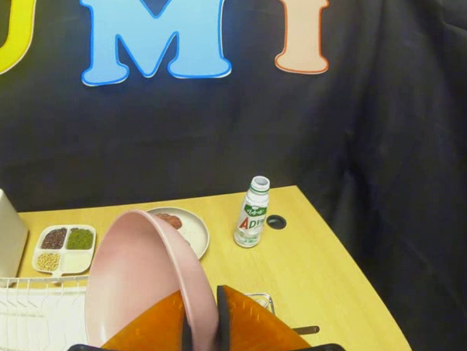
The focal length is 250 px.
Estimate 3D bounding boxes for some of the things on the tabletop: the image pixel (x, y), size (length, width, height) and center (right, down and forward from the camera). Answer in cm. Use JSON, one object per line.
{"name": "white bottle", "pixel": [250, 223], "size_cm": [5.1, 4.0, 20.0], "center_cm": [3.6, 10.5, 53.5]}

